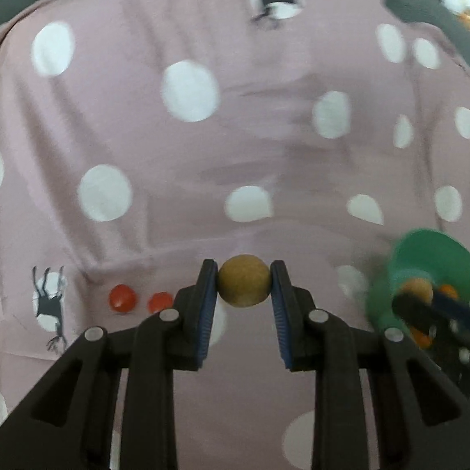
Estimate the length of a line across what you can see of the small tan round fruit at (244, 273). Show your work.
True span ≈ 2.4 cm
Edge pixels: (244, 254), (244, 307)
Span in pixels = 307 − 254 = 53 px
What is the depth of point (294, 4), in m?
0.24
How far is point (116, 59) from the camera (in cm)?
21.9
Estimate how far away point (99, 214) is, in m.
0.26
